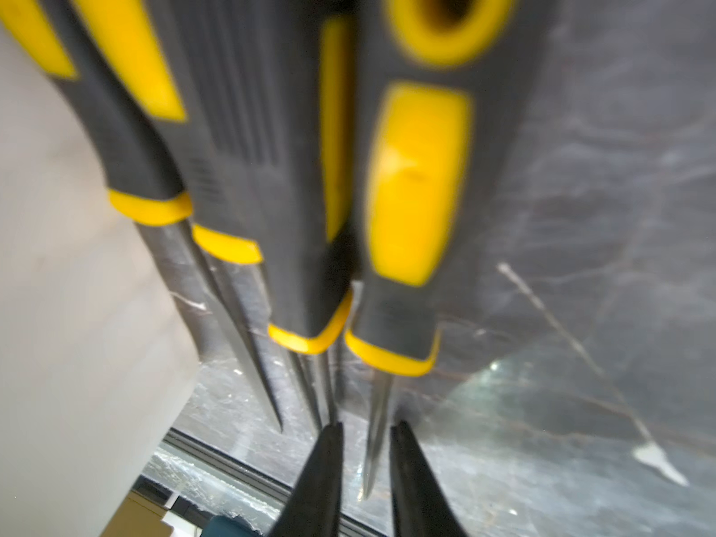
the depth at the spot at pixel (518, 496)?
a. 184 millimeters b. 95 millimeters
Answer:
b
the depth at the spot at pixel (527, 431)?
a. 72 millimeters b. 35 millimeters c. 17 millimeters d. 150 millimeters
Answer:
a
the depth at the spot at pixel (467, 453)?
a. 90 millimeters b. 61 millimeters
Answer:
a
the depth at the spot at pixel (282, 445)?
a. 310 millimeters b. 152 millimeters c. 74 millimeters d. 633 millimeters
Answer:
b
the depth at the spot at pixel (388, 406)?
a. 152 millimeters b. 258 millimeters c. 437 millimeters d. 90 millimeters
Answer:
d
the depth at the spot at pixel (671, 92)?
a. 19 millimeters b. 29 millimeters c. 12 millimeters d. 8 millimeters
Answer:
b
